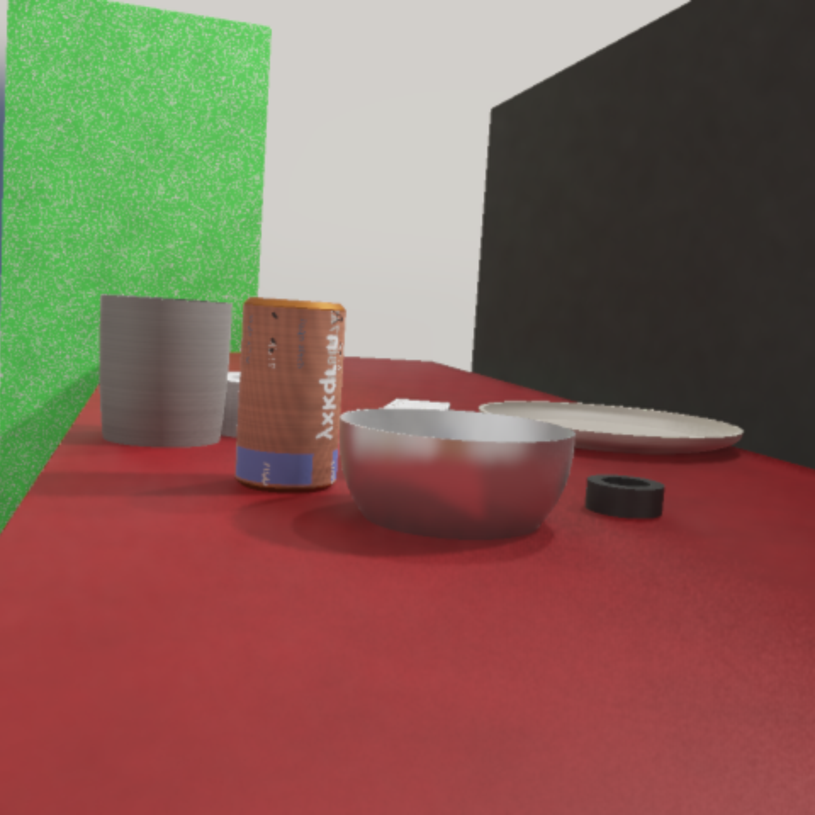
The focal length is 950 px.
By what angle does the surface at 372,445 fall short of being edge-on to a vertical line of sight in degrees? 2
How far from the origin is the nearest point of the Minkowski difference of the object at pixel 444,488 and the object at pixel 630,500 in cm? 3.7
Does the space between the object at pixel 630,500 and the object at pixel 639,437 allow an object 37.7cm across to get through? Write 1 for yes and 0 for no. 0
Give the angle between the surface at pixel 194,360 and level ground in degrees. 89
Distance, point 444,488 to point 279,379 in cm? 15.1
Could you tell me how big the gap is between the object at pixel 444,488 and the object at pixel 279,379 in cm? 2.5
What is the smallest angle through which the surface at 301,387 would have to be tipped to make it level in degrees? 90
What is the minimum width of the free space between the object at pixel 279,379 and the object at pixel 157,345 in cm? 11.7
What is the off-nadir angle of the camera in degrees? 84
